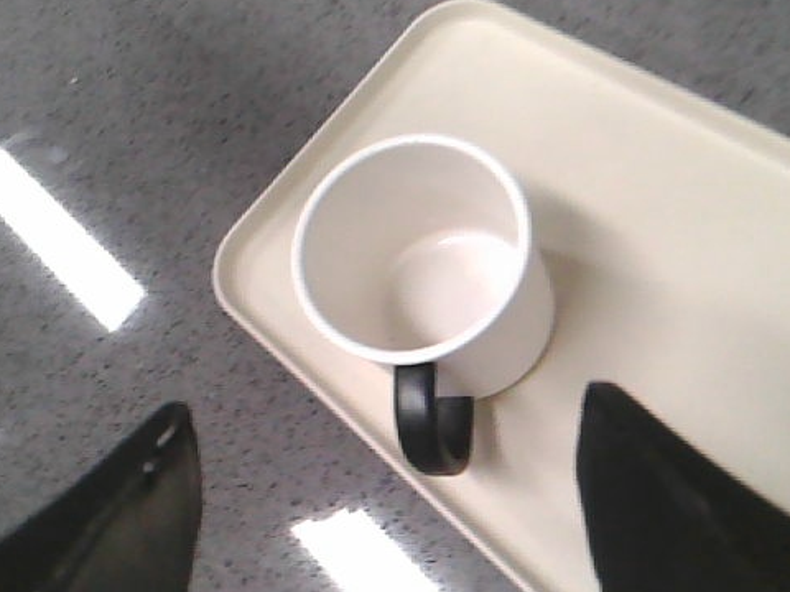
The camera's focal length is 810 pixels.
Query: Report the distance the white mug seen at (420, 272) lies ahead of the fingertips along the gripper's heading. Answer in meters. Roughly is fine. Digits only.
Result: 0.26
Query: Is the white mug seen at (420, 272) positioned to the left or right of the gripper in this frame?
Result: right
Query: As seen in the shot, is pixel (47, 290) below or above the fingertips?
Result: above
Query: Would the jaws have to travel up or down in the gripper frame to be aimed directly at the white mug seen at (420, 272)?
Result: down
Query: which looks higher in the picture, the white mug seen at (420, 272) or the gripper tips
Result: the white mug seen at (420, 272)
